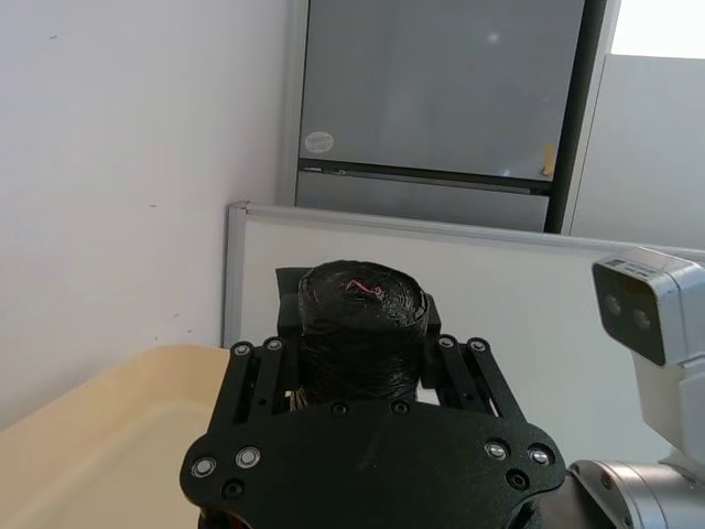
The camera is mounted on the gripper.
Estimate the camera's range to the point at x=480, y=170.
I'd say 96.3 cm.
When you look at this picture and think about how far things are from the camera, which would you say is nearer, the point at x=268, y=233 or the point at x=57, y=261?
The point at x=57, y=261 is closer.
i need the depth for the point at x=332, y=348
I'd estimate 14.5 cm.
For my depth test, please say which of the point at x=498, y=433 and the point at x=181, y=507 is the farther object.
The point at x=181, y=507 sits farther back.
What's the z-distance of the point at x=659, y=82 from the camera?
I'd estimate 89.2 cm.
